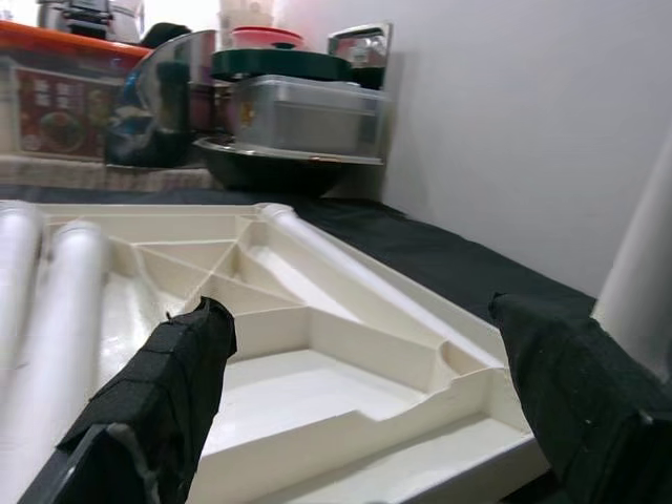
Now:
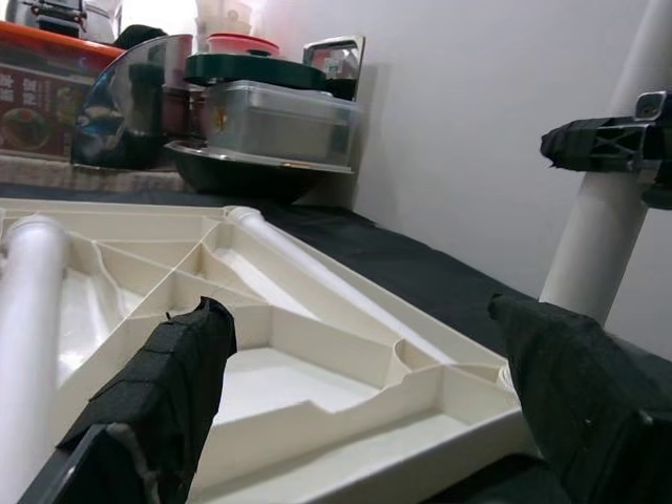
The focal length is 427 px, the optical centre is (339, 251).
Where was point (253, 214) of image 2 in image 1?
[285, 211]
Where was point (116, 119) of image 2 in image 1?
[145, 118]
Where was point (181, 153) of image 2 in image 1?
[209, 150]
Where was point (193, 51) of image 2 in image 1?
[218, 47]
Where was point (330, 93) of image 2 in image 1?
[356, 84]
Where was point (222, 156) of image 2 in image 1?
[250, 152]
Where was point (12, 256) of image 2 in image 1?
[56, 263]
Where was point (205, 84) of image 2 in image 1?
[231, 79]
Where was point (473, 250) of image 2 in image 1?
[509, 241]
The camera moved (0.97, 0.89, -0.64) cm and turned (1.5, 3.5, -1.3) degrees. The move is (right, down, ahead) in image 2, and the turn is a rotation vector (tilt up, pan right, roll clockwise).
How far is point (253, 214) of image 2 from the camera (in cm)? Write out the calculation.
Match in image 1: (285, 211)
Lens distortion: small
Corrected for the turn = (285, 211) rotated by (-1.5, -3.5, 1.3) degrees = (259, 220)
Shift in x = 259 − 253 = 6 px, too small to triangulate
Depth ≈ 58.8 cm
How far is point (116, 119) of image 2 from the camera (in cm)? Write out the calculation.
Match in image 1: (145, 118)
Lens distortion: small
Corrected for the turn = (145, 118) rotated by (-1.5, -3.5, 1.3) degrees = (117, 122)
Shift in y = 122 − 119 = 3 px, too small to triangulate
Depth ≈ 105.5 cm
